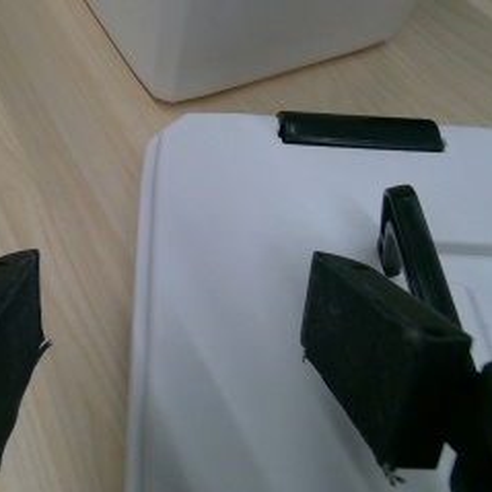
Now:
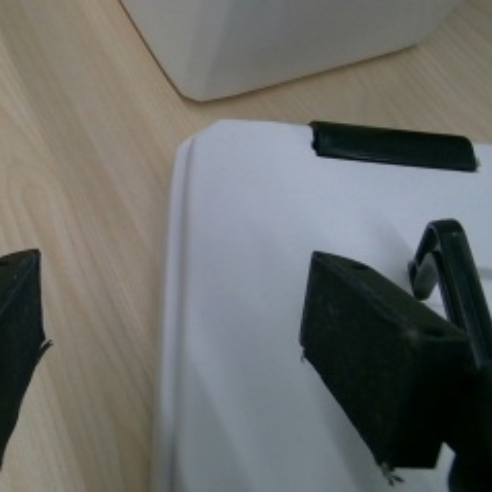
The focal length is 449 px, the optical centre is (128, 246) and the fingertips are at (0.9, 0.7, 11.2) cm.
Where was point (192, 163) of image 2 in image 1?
[161, 156]
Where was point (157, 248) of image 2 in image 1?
[131, 242]
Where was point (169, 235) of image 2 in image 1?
[140, 227]
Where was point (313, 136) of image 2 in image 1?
[280, 125]
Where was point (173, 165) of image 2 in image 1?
[144, 160]
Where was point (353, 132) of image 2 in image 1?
[319, 120]
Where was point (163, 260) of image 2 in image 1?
[135, 252]
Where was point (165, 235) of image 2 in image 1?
[137, 227]
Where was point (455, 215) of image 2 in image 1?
[412, 183]
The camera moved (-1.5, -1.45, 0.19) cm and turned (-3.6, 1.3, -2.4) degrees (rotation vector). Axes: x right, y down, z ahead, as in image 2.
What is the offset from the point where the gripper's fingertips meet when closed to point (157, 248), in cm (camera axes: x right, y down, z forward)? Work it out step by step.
Same point in image 1: (131, 242)
Lens distortion: small
With the camera's turn undone = (131, 242) rotated by (3.6, -1.3, 2.4) degrees = (122, 214)
Shift in x = 122 - 157 = -35 px
Pixels from centre = 122 - 128 = -6 px
Depth = (focal length * move right - pixels from centre * move ahead) / shift = (449 * (-1.5) - (-6) * 0.19) / (-35) = (-673.5 - (-1.14)) / (-35) = -672.36 / (-35) = 19.2 cm
Right of the camera = (x - centre x) * depth / focal length = (157 - 128) * 19.2 / 449 = 1.2 cm
Down from the camera = (y - centre y) * depth / focal length = (248 - 246) * 19.2 / 449 = 0.1 cm
Offset = (right, down, depth) - fingertips = (1.2, 0.1, 19.2) - (0.9, 0.7, 11.2) = (0.3, -0.6, 8.0) cm
Between the fingers? no
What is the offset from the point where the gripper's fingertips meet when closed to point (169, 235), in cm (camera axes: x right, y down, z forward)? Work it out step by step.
Same point in image 1: (140, 227)
Lens distortion: small
With the camera's turn undone = (140, 227) rotated by (3.6, -1.3, 2.4) degrees = (131, 199)
Shift in x = 131 - 169 = -38 px
Pixels from centre = 131 - 128 = 3 px
Depth = (focal length * move right - pixels from centre * move ahead) / shift = (449 * (-1.5) - 3 * 0.19) / (-38) = (-673.5 - 0.57) / (-38) = -674.07 / (-38) = 17.7 cm
Right of the camera = (x - centre x) * depth / focal length = (169 - 128) * 17.7 / 449 = 1.6 cm
Down from the camera = (y - centre y) * depth / focal length = (235 - 246) * 17.7 / 449 = -0.4 cm
Offset = (right, down, depth) - fingertips = (1.6, -0.4, 17.7) - (0.9, 0.7, 11.2) = (0.7, -1.1, 6.5) cm
Between the fingers? no
